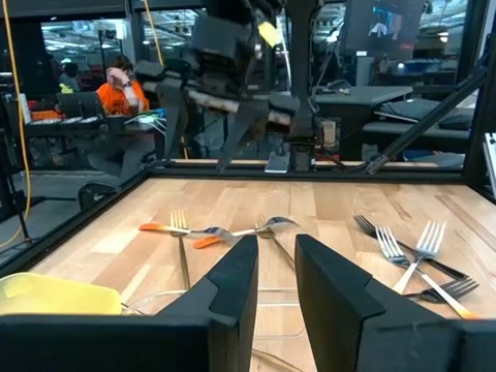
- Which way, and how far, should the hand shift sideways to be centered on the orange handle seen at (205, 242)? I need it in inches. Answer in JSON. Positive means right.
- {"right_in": -2.7}
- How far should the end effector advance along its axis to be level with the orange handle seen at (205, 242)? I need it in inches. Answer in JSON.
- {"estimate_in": 13.4}
